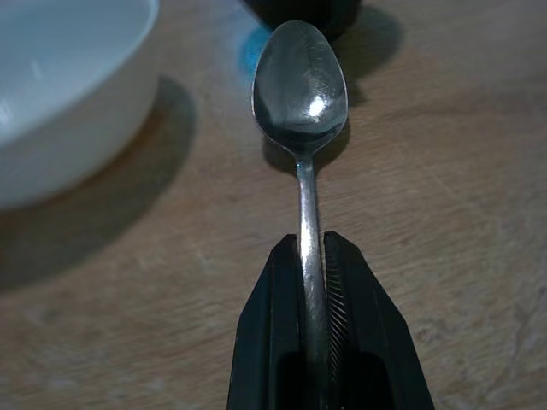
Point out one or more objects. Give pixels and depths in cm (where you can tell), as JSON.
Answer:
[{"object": "white bowl", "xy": [60, 85]}, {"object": "metal spoon", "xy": [301, 81], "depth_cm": 12.7}]

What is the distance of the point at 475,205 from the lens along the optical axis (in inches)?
4.45

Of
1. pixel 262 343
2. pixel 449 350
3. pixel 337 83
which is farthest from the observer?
pixel 337 83

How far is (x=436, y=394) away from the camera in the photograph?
85 mm

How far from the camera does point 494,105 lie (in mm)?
137

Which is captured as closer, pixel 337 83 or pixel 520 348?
pixel 520 348

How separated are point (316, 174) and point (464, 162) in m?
0.053

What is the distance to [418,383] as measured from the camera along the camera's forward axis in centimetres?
6.0

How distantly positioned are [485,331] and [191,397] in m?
0.080

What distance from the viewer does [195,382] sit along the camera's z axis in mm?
93

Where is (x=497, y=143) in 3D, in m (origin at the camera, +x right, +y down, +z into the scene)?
(0.082, -0.020, 0.126)

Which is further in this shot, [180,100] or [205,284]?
[180,100]

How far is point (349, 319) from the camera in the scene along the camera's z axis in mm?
71

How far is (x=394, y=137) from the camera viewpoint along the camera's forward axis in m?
0.135

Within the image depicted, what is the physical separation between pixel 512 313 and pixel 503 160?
5.5 cm

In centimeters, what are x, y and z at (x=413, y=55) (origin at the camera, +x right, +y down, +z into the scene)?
(6.7, -6.9, 16.4)

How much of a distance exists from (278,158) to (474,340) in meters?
0.089

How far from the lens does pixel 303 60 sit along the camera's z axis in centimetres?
13.0
